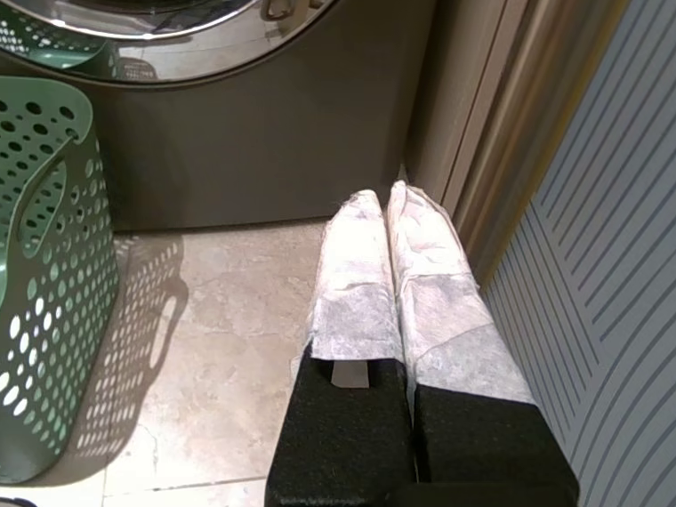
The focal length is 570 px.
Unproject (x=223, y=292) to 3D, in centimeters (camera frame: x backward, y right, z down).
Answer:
(-83.0, -16.6, 5.6)

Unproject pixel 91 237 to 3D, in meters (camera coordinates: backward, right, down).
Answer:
(-0.632, -0.275, -0.017)

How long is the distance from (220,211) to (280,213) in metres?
0.09

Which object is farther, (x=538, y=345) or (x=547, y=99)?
(x=538, y=345)

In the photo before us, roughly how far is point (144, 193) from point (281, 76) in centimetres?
27.3

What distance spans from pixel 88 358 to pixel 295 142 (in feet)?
1.23

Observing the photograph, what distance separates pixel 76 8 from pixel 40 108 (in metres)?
0.13

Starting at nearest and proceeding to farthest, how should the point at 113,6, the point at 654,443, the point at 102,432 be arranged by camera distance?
the point at 654,443
the point at 113,6
the point at 102,432

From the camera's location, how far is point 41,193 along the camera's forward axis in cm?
52.4

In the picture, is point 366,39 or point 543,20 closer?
point 543,20

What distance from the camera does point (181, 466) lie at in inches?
26.67

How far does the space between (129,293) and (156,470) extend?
25.9 cm

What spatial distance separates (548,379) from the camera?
0.39 metres

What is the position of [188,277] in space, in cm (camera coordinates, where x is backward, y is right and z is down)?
(-84.0, -22.1, 3.5)

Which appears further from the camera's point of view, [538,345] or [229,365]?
[229,365]

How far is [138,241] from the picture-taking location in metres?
0.87

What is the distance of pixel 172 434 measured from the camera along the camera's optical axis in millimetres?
699

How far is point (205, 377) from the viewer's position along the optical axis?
2.455 feet

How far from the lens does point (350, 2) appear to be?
0.61 metres

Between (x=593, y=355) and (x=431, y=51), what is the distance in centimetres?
52.3

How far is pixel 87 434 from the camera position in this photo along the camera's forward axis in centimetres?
69.1

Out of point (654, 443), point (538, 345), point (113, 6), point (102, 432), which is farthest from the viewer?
point (102, 432)

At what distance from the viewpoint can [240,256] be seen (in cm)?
86.9
